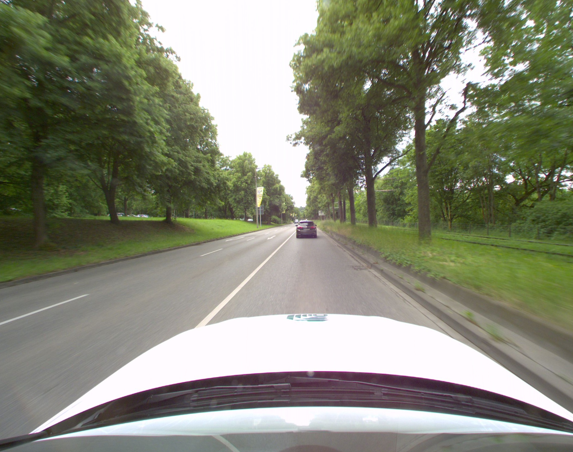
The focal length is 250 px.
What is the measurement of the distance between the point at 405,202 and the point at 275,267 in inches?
1883

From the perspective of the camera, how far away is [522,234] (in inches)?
719

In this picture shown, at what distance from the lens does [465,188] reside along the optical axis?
30328 millimetres

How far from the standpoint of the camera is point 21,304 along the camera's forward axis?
5.49 meters

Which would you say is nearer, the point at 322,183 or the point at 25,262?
the point at 25,262

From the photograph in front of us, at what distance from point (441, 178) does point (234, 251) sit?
2955 cm

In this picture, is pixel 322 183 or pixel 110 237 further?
pixel 322 183

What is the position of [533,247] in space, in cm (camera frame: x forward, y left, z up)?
(1167, -1229, -104)

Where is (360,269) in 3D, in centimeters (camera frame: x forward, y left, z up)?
(759, -229, -133)

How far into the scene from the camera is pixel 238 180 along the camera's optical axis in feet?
191

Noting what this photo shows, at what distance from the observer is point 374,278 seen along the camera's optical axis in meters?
6.33

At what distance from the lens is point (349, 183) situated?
18845 millimetres

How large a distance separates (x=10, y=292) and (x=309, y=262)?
7.92 meters

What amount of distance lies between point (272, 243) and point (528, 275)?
1483 cm

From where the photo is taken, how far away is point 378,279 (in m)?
6.13

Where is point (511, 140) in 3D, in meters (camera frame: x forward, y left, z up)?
(5.15, -4.98, 1.85)

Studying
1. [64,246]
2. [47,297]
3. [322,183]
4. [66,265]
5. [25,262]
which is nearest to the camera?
[47,297]

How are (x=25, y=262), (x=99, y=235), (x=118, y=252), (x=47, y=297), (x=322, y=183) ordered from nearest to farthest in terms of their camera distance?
(x=47, y=297) < (x=25, y=262) < (x=118, y=252) < (x=99, y=235) < (x=322, y=183)

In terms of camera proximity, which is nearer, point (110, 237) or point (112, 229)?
point (110, 237)

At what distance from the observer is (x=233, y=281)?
6.43 m

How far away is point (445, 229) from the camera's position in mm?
28766

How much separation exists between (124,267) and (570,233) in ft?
89.1

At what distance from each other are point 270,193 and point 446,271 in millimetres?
66708
